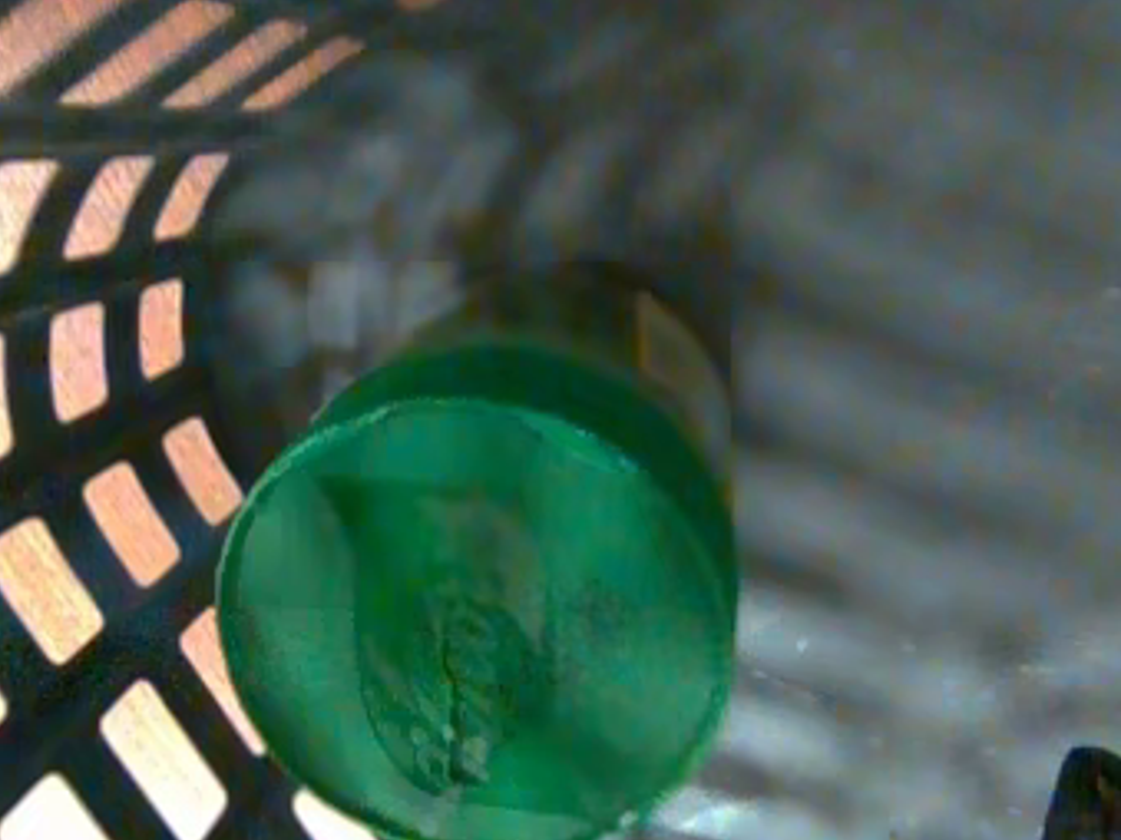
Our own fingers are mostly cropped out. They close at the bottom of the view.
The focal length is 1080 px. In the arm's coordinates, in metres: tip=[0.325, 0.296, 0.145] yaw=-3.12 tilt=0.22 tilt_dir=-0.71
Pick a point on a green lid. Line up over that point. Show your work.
Green lid: at (477, 577)
Going straight down, the gripper lands at: (566, 622)
Gap right in the picture ≈ -0.011 m
Gap up in the picture ≈ 0.005 m
Picture right, in the arm's axes = (cos(yaw), sin(yaw)) = (cos(-3.12), sin(-3.12)) = (-1.000, -0.022)
Picture up, in the arm's axes = (-sin(yaw), cos(yaw)) = (0.022, -1.000)
Move = gap right × picture right + gap up × picture up = -0.011 × (-1.000, -0.022) + 0.005 × (0.022, -1.000) = (0.011, -0.005) m
Goal = tip + move = (0.325, 0.296) + (0.011, -0.005) = (0.336, 0.291) m
Distance to move = √(0.011² + (-0.005)²) = 0.012 m
Lined up to begin with (within 0.02 m)? 0.012 < 0.02, so yes
